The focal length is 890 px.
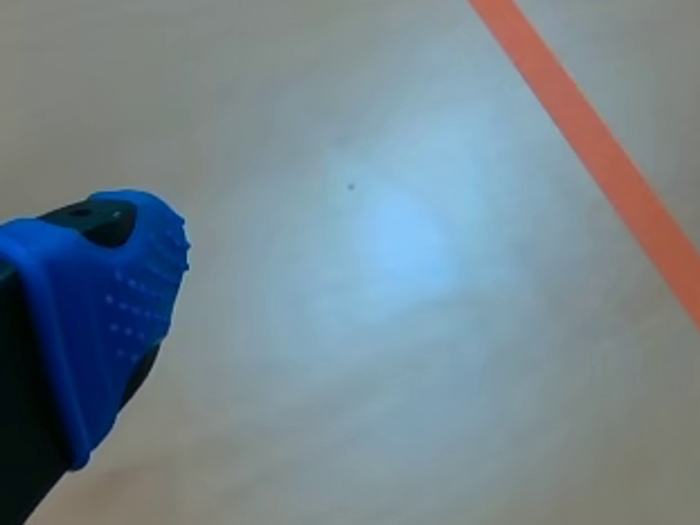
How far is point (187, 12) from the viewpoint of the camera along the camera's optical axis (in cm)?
36.6

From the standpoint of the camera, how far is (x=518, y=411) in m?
0.295

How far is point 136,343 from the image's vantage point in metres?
0.107

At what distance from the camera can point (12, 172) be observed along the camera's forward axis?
0.326 meters

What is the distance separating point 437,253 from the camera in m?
0.320

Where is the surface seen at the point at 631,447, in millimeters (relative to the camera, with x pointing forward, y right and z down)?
(291, 93, 61)

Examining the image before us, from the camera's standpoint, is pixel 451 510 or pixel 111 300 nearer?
pixel 111 300

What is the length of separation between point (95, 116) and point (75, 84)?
1.7cm

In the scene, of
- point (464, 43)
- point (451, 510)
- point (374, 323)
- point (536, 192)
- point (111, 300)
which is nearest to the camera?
point (111, 300)

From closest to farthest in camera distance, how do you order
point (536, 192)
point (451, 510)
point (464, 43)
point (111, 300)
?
1. point (111, 300)
2. point (451, 510)
3. point (536, 192)
4. point (464, 43)

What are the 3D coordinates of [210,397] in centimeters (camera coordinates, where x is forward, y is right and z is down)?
(29.2, -4.4, 4.3)

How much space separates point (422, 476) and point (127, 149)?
0.159 m

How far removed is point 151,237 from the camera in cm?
10.7

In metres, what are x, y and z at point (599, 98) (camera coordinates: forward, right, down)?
(0.359, 0.105, -0.069)

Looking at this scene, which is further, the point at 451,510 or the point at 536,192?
the point at 536,192

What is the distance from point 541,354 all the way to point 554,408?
1.9 cm

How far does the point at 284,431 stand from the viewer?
0.288m

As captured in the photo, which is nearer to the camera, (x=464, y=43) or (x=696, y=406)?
(x=696, y=406)

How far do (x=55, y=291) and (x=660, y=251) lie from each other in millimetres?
276

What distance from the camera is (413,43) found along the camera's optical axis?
1.201ft

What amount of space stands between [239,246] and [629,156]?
0.516 ft

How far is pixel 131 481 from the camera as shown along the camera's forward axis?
0.915 feet
